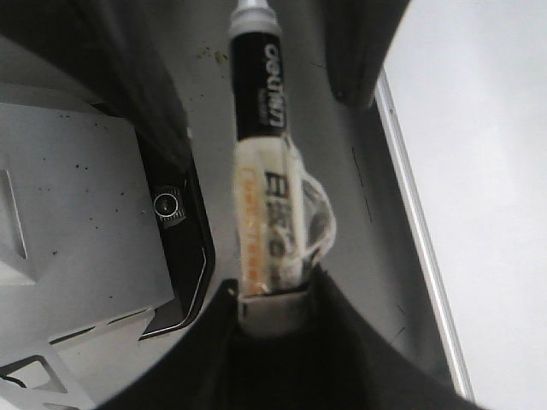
the spot at pixel column 143, row 243 camera depth = 77.7 cm.
the black marker at column 261, row 102 camera depth = 12.2 cm.
the spot at pixel column 303, row 90 camera depth = 108.6 cm.
the spot at pixel column 238, row 194 camera depth = 12.2 cm.
the spot at pixel column 162, row 312 camera depth = 89.5 cm.
the spot at pixel column 309, row 186 camera depth = 13.2 cm.
camera-nearest of the spot at pixel column 35, row 144 and the spot at pixel column 239, row 17 = The spot at pixel column 239, row 17.
